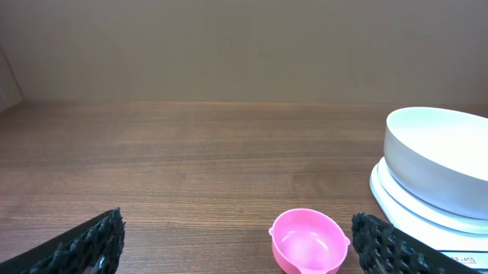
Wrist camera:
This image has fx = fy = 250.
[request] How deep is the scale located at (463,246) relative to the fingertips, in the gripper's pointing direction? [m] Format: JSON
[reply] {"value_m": 0.108}
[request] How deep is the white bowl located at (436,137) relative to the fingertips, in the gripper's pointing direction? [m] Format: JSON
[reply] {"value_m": 0.245}
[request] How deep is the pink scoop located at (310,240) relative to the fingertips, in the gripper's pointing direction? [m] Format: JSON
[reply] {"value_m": 0.120}
